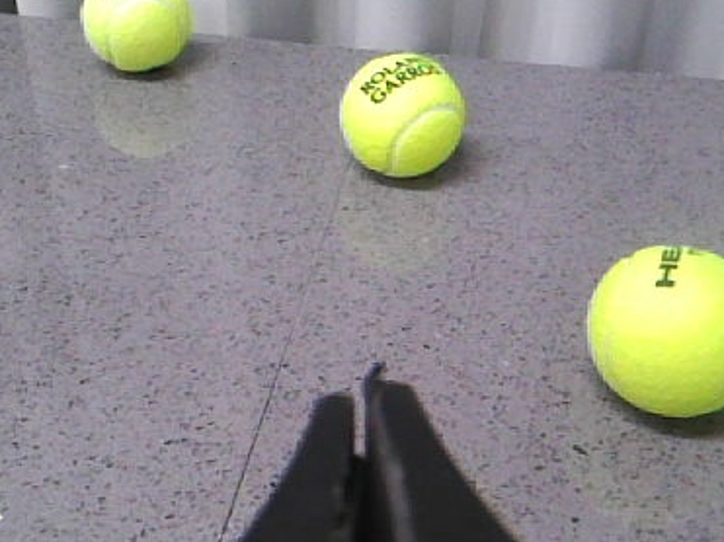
Between point (547, 32) and point (239, 503), the one lying at greater depth is point (547, 32).
The camera is separated from point (213, 119) by 57.7 centimetres.
Comparing how far point (79, 73) and point (529, 416) are from the camera, the farther is point (79, 73).
In the real scene, point (529, 416) and point (79, 73) are separated by 39.2 centimetres, point to point.
